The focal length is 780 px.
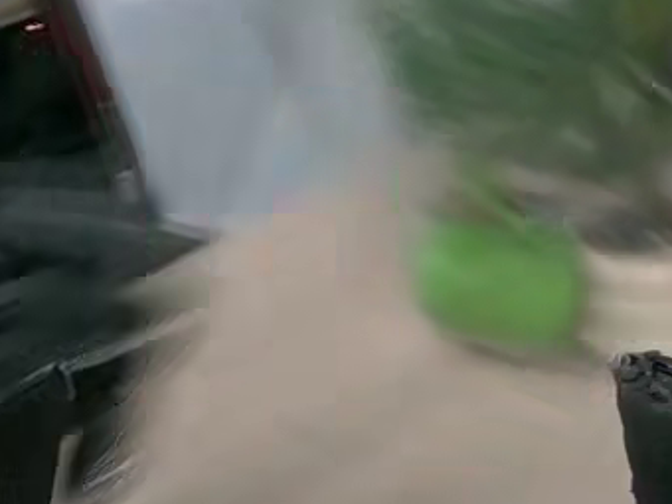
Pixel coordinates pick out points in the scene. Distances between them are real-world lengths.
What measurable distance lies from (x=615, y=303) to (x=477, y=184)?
0.314ft

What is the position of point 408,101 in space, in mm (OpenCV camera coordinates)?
(39, -83, 446)

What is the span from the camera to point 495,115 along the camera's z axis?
407 mm

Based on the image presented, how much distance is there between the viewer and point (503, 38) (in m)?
0.387

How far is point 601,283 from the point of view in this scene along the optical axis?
42.1cm

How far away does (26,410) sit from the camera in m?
0.082

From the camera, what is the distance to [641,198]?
1.301 feet

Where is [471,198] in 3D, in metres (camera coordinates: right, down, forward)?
(0.072, -0.028, 0.435)

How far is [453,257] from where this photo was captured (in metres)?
0.434

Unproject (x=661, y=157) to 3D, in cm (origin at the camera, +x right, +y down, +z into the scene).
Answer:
(15.1, -4.4, 38.2)

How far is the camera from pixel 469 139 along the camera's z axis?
16.68 inches

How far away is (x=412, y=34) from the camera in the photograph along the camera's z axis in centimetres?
42.7

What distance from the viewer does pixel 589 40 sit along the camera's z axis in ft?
1.171

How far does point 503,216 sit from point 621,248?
0.061 meters
